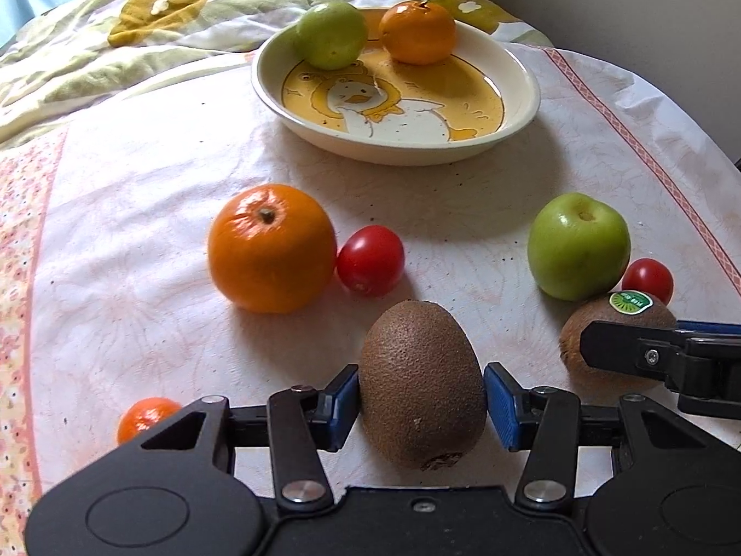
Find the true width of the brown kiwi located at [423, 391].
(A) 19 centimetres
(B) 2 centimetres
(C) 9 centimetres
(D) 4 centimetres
D
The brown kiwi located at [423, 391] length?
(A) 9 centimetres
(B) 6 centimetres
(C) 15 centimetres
B
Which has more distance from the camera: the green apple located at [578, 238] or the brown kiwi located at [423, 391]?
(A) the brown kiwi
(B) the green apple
B
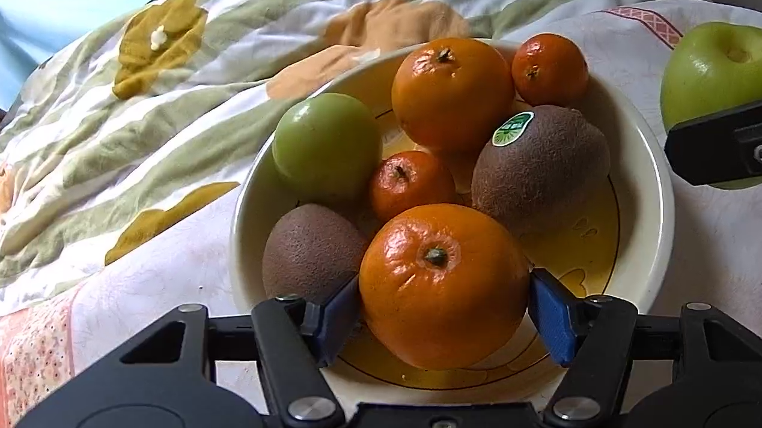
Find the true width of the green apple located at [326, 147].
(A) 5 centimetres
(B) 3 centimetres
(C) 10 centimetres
A
